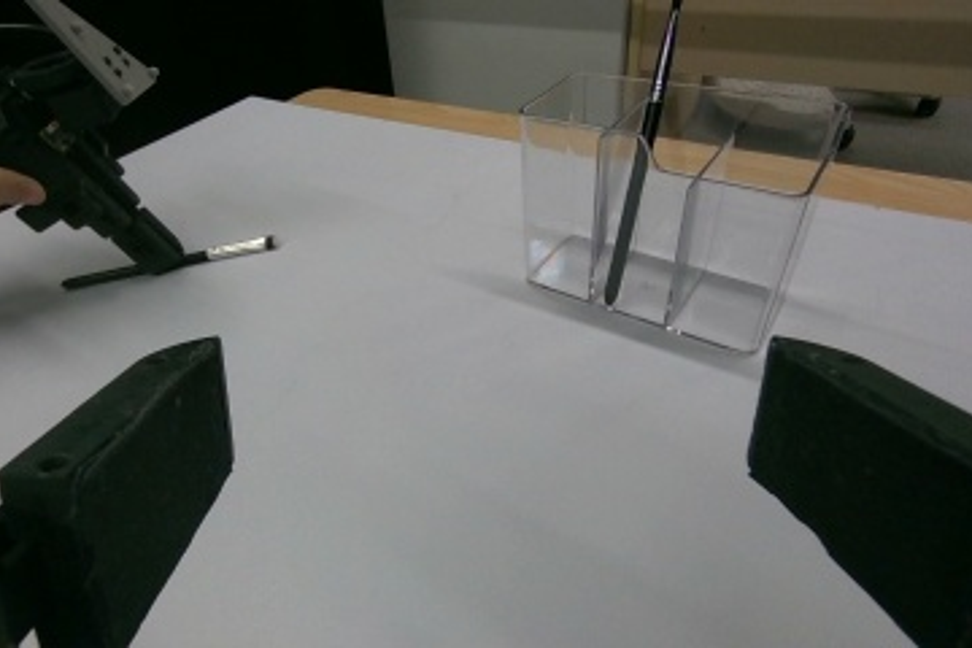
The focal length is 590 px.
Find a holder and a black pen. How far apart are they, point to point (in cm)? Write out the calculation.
Holder: pixel (741, 155), depth ≈ 28.1 cm
Black pen: pixel (654, 109), depth ≈ 28.1 cm
Difference across the image ≈ 4.7 cm
Depth difference = 28.1 − 28.1 = 0.0 cm
Straight-line distance = √(difference across the image² + depth difference²) = √(4.7² + 0.0²) = 4.7 cm
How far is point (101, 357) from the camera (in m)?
0.34
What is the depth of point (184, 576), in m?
0.23
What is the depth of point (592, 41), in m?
1.43
